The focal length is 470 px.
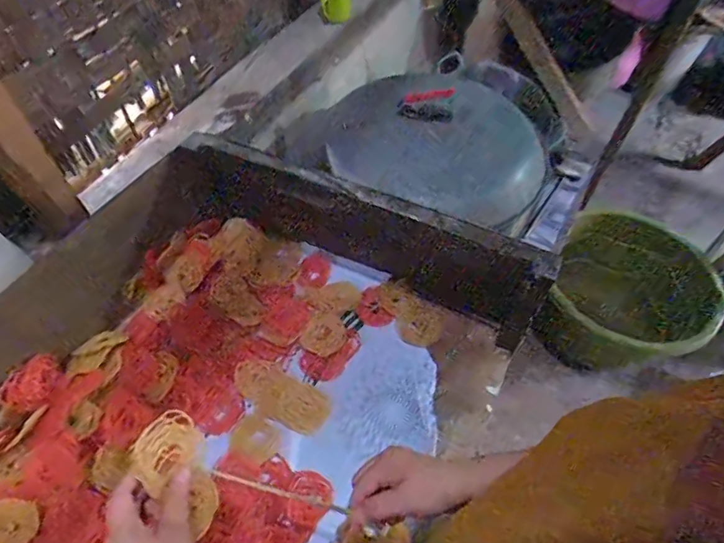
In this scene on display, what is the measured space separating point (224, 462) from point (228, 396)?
0.084 m

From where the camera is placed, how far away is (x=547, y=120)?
1523 mm

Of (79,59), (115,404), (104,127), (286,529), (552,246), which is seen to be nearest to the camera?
(286,529)

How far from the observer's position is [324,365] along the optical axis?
659 millimetres

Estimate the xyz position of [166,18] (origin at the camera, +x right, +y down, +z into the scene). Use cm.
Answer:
(-32.3, -41.8, 76.9)

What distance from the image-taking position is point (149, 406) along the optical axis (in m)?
0.607

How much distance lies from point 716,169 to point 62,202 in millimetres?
2330

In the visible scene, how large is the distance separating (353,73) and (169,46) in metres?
0.537

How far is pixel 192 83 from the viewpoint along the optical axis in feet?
2.900

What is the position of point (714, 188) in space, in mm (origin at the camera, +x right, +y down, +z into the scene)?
(1599, -376, 2110)

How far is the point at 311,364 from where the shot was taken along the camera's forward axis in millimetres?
657

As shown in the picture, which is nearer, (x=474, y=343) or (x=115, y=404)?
(x=115, y=404)

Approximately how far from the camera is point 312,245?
2.499 ft

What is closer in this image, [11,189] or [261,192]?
[11,189]

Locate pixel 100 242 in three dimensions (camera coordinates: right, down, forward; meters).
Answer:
(-0.362, -0.040, 0.644)

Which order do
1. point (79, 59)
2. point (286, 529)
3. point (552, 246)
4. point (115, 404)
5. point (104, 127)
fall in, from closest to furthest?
point (286, 529), point (115, 404), point (79, 59), point (104, 127), point (552, 246)

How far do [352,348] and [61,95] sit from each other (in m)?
0.553

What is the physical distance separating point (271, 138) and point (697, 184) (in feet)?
6.655

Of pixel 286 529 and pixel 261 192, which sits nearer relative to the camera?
pixel 286 529

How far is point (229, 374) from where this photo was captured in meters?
0.638

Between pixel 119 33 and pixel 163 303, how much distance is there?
0.417 meters

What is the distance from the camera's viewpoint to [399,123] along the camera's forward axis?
3.152 feet

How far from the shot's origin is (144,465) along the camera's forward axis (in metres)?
0.400
